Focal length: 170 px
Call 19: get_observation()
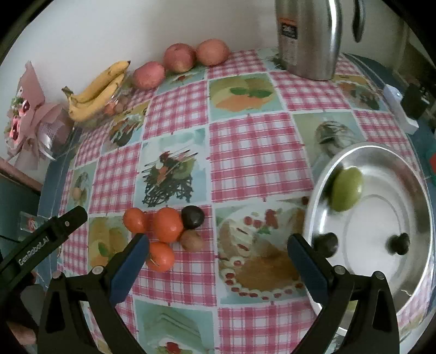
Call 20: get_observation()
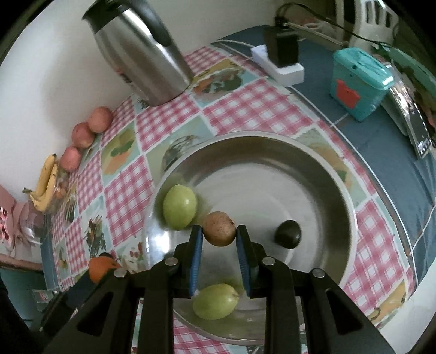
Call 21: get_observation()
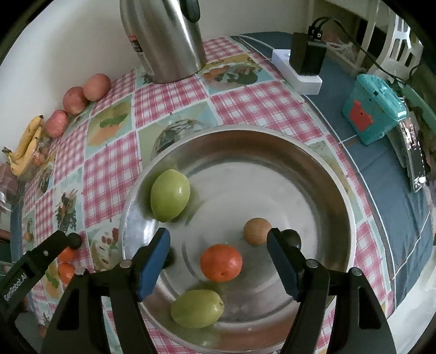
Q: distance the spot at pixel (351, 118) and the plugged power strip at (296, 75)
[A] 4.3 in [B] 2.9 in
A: A
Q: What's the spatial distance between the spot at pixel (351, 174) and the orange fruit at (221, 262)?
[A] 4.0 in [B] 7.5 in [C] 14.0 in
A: B
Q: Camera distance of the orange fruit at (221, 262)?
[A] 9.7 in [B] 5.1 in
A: B
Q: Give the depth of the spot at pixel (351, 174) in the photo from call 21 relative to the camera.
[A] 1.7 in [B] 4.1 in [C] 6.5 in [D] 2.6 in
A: C
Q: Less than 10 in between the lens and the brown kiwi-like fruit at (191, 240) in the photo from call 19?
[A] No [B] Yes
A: B
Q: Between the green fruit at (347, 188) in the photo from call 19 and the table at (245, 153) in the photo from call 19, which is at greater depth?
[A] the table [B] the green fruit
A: A
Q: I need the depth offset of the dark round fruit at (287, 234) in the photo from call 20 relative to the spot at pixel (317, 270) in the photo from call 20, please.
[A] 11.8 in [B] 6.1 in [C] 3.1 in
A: C
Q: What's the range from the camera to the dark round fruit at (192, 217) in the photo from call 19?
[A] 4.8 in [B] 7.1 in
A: B
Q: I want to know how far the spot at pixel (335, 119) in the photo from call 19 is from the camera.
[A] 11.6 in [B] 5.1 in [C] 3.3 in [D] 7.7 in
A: D
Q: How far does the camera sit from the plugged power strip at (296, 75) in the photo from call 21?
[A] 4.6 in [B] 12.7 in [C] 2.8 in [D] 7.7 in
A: D
